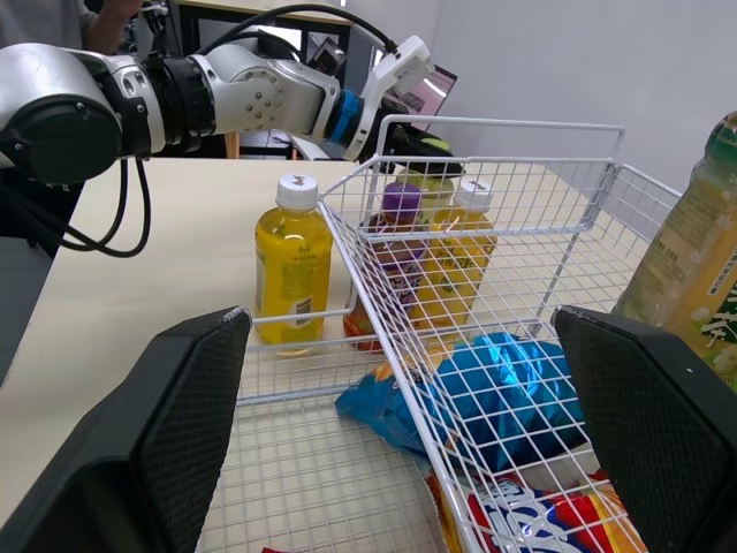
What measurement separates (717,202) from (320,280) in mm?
253

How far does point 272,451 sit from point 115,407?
27.1 centimetres

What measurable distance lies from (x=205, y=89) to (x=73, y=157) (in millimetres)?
100

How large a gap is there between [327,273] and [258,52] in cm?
20.2

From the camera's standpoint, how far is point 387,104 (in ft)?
1.26

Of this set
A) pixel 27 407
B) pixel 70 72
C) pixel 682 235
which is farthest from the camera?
pixel 27 407

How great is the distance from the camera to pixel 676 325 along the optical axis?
0.602 ft

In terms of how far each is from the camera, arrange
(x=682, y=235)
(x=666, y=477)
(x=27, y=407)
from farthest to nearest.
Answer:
(x=27, y=407) → (x=682, y=235) → (x=666, y=477)

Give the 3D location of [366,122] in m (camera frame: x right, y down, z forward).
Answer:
(-0.004, -0.129, 0.374)

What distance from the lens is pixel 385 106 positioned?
38.3 centimetres

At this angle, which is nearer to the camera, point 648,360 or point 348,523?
point 648,360

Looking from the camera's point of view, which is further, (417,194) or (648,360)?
(417,194)

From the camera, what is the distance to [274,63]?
339 millimetres

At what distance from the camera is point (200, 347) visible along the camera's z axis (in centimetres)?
7.3

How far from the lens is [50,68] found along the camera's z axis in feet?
0.80

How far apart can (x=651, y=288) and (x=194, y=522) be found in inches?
7.72

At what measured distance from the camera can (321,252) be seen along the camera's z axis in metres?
0.34

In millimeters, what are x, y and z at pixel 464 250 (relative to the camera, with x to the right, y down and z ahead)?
(72, -22, 347)

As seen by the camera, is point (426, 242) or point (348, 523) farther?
point (426, 242)

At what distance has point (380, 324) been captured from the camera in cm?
17.7

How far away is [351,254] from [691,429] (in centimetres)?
18.3

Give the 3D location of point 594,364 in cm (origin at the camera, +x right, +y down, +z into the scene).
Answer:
(4.3, 1.7, 8.7)

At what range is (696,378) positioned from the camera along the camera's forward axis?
6.6 centimetres
